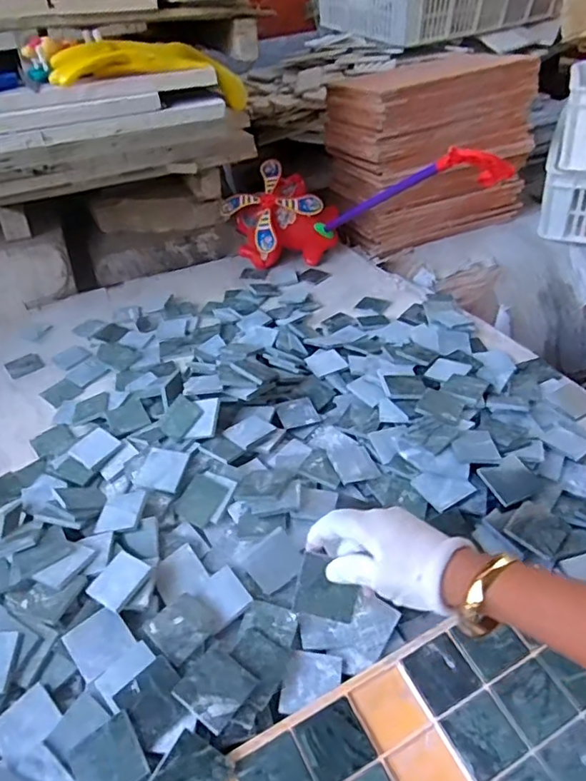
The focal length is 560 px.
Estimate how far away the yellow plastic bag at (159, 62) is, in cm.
83.7
